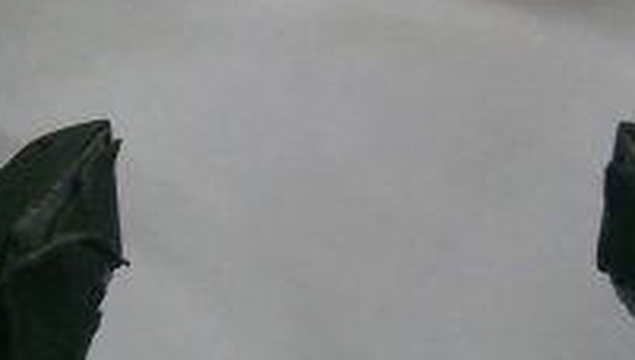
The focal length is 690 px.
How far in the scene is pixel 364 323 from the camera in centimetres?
19.5

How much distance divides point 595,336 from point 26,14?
26.4cm

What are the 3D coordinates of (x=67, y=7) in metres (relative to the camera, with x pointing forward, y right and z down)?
(0.298, -0.112, -0.077)

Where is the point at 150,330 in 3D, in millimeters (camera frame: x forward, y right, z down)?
(208, -51, 45)

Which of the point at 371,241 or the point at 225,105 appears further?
the point at 225,105

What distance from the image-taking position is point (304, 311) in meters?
0.201

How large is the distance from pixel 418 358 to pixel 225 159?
94mm

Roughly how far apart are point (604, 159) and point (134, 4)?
0.198m

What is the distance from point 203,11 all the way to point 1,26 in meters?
0.099

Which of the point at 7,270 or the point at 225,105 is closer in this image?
the point at 7,270

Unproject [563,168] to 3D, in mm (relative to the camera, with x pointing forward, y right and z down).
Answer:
(208, 74, -4)

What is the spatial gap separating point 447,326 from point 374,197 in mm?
47

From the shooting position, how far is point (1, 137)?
0.265 m

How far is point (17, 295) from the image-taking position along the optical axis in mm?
69

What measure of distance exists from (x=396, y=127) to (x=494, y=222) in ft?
0.152

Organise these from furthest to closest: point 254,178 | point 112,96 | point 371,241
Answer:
point 112,96, point 254,178, point 371,241

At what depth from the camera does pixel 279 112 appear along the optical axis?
0.795 ft

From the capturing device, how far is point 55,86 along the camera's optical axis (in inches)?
10.78

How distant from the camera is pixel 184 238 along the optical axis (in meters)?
0.223

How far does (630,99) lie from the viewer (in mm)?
216

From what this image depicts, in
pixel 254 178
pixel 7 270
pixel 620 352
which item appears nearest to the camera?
pixel 7 270

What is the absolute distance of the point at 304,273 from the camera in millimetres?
207
